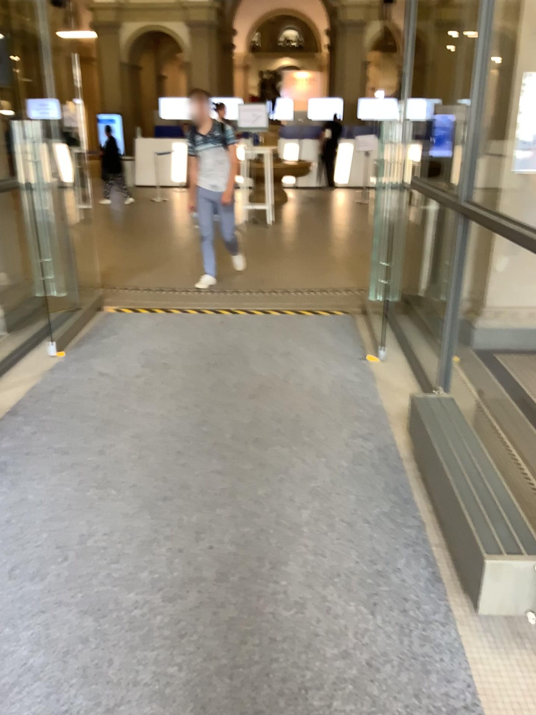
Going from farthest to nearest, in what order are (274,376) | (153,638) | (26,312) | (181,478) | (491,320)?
(26,312) → (491,320) → (274,376) → (181,478) → (153,638)

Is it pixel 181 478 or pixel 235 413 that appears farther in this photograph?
pixel 235 413

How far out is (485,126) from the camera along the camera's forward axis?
3981 millimetres

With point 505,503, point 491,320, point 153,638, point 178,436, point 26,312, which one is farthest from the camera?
point 26,312

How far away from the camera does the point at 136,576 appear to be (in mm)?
2153

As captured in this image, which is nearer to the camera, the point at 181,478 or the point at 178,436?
the point at 181,478

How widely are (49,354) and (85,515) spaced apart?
2.00 metres

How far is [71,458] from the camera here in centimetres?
292

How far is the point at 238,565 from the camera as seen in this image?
2208mm

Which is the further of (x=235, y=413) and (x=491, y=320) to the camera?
(x=491, y=320)

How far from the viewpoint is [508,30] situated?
3751 mm

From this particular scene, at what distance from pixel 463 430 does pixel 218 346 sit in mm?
2230

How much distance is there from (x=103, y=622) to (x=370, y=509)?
1138 mm

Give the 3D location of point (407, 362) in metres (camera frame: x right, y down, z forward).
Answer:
(0.93, 0.04, 4.04)

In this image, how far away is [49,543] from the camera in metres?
2.33

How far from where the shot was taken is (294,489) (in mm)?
2668

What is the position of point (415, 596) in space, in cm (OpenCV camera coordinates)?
(50, 81, 205)

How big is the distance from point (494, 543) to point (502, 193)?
9.58 feet

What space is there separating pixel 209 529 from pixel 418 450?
3.02 ft

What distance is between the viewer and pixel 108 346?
439 centimetres

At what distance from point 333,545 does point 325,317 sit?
2876mm

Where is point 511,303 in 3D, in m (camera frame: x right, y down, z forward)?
(1.74, -0.38, 4.30)

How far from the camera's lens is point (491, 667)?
1.79 metres
